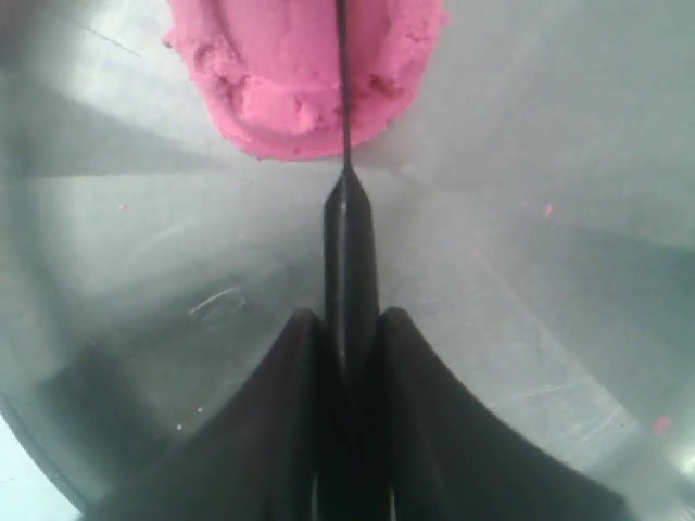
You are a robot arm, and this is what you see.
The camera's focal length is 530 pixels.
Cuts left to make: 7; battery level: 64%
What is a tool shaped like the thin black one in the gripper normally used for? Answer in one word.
Cutting
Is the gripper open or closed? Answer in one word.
Closed
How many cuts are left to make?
There are 7 cuts left to make.
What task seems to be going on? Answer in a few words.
Cutting or shaping soft pink material
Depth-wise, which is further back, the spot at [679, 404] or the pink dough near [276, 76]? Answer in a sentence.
In terms of distance to the camera, between the spot at [679, 404] and the pink dough near [276, 76] the larger belongs to the spot at [679, 404].
